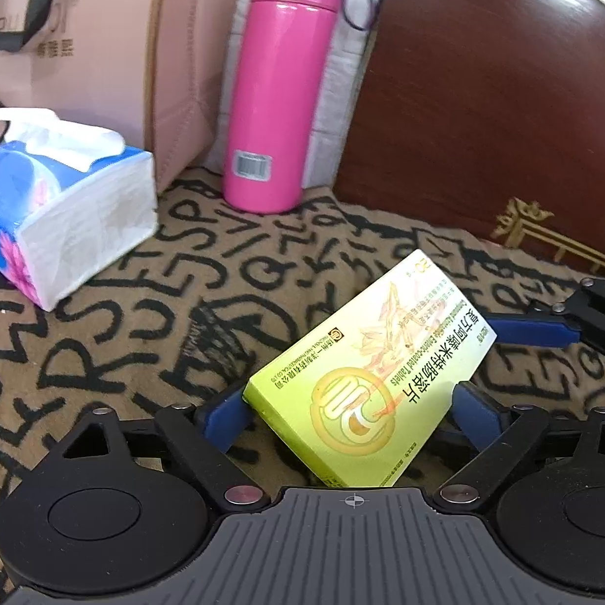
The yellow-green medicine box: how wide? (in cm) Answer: ~6.2 centimetres
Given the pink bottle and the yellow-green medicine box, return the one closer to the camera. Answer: The yellow-green medicine box
